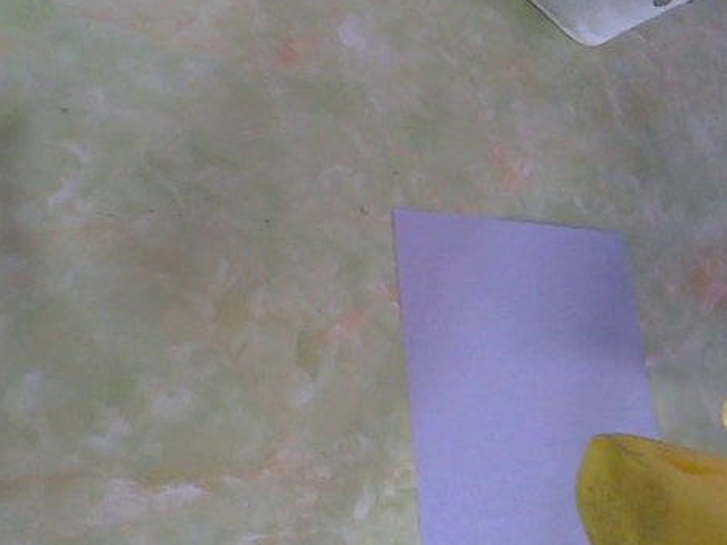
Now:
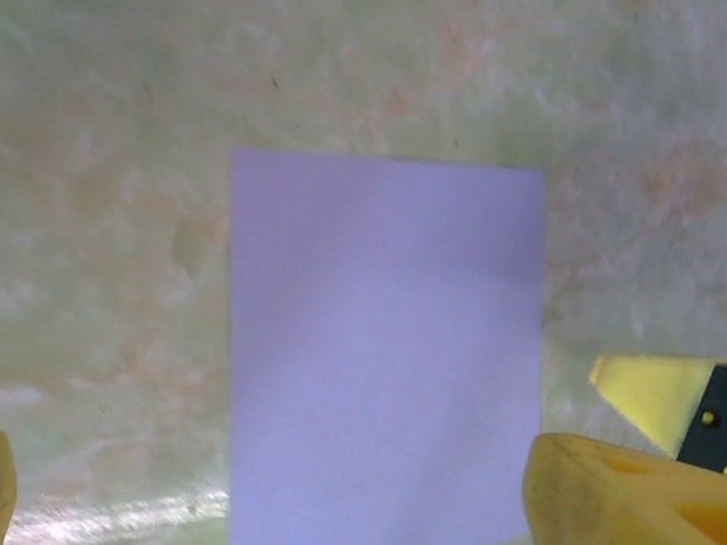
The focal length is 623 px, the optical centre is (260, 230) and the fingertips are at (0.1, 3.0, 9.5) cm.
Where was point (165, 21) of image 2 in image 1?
[275, 168]
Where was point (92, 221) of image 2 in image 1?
[232, 335]
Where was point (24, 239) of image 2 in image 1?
[182, 352]
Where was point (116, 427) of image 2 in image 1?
[262, 521]
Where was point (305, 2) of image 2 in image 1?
[379, 144]
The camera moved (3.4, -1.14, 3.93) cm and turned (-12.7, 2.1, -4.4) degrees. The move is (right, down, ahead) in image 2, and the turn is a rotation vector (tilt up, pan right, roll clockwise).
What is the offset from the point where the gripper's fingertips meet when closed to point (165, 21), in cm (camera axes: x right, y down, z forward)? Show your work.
Same point in image 1: (275, 168)
Lens distortion: small
Without the rotation = (275, 168) rotated by (12.7, -2.1, 4.4) degrees = (263, 24)
Parallax in x = 263 - 165 = 98 px
Pixels from centre = 263 - 260 = 3 px
Depth = (focal length * move right - pixels from centre * move ahead) / parallax = (623 * 3.4 - 3 * 3.93) / 98 = (2118.2 - 11.79) / 98 = 2106.41 / 98 = 21.5 cm
Right of the camera = (x - centre x) * depth / focal length = (165 - 260) * 21.5 / 623 = -3.3 cm
Down from the camera = (y - centre y) * depth / focal length = (21 - 230) * 21.5 / 623 = -7.2 cm
Offset = (right, down, depth) - fingertips = (-3.3, -7.2, 21.5) - (0.1, 3.0, 9.5) = (-3.4, -10.2, 12.0) cm
Is that point where the fingertips would close? no
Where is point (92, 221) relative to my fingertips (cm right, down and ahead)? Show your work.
Same point in image 1: (232, 335)
Lens distortion: small
Without the rotation = (232, 335) rotated by (12.7, -2.1, 4.4) degrees = (207, 193)
Parallax in x = 207 - 92 = 115 px
Pixels from centre = 207 - 260 = -53 px
Depth = (focal length * move right - pixels from centre * move ahead) / parallax = (623 * 3.4 - (-53) * 3.93) / 115 = (2118.2 - (-208.29)) / 115 = 2326.49 / 115 = 20.2 cm
Right of the camera = (x - centre x) * depth / focal length = (92 - 260) * 20.2 / 623 = -5.4 cm
Down from the camera = (y - centre y) * depth / focal length = (221 - 230) * 20.2 / 623 = -0.3 cm
Offset = (right, down, depth) - fingertips = (-5.4, -0.3, 20.2) - (0.1, 3.0, 9.5) = (-5.5, -3.3, 10.7) cm
Is that point where the fingertips would close? no
